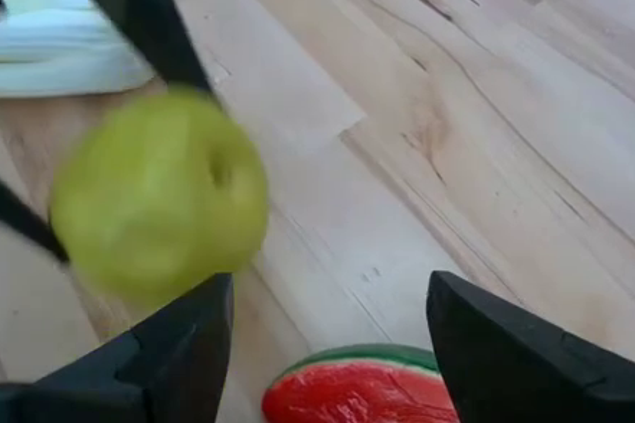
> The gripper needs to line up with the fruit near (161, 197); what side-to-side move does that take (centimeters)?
It comes to 5 centimeters to the left.
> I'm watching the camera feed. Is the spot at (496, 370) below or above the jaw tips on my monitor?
In the image, the spot at (496, 370) is below the jaw tips.
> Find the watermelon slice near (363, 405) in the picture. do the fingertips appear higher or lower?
In the picture, the fingertips appear higher than the watermelon slice near (363, 405).
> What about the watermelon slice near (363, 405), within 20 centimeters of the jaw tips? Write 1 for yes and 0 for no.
1
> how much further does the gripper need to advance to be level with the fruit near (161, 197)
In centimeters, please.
4 centimeters in the pointing direction.
